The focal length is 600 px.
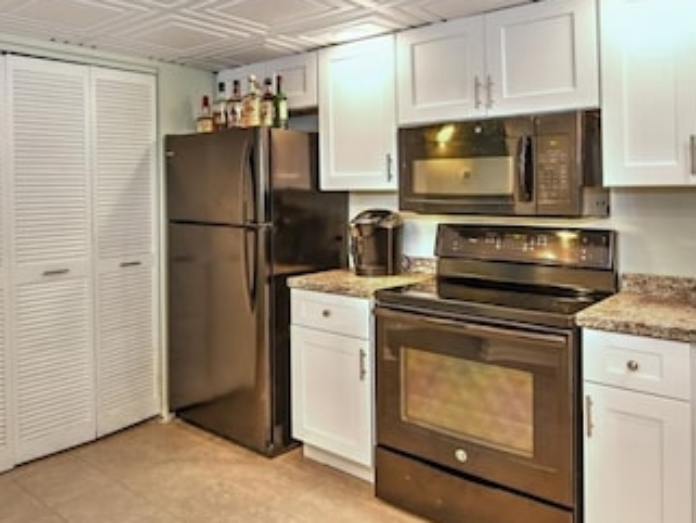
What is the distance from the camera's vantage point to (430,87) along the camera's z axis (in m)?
2.97

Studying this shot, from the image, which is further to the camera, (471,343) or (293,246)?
(293,246)

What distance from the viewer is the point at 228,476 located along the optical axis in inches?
119

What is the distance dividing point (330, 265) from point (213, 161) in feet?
2.98

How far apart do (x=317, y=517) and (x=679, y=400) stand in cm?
143

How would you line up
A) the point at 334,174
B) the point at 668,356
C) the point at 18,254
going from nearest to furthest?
the point at 668,356
the point at 18,254
the point at 334,174

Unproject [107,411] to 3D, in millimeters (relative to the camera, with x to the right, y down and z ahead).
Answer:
(-1402, 868, 3348)

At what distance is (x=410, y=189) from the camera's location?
3.08 m

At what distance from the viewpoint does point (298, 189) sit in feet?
10.8

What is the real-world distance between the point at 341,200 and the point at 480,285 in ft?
3.16

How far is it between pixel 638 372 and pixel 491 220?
1041 millimetres

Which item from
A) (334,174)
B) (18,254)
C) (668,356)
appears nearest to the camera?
(668,356)

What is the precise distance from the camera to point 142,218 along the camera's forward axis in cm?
348

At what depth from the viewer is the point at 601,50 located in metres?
2.59

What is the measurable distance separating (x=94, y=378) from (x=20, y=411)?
1.48 ft

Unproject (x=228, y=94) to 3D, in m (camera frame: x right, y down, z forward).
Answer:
(-0.79, -1.10, 3.80)

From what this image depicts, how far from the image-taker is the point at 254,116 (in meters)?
3.30

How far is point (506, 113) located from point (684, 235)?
0.85 meters

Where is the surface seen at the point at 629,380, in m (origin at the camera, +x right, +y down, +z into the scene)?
(0.92, 0.39, 2.35)

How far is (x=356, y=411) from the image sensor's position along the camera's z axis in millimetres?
3001

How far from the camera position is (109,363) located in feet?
11.0

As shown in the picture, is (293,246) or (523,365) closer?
(523,365)
